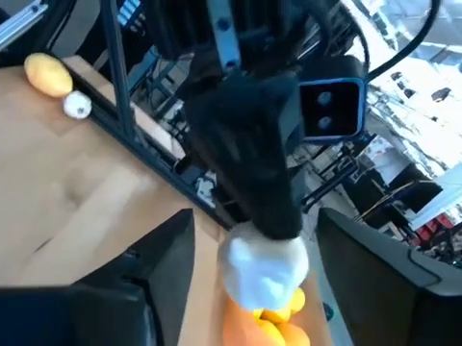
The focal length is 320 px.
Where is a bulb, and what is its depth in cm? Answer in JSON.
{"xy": [264, 268], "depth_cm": 12.1}
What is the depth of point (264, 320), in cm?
46.1
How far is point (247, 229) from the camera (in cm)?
13.4
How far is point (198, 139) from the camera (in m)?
0.159
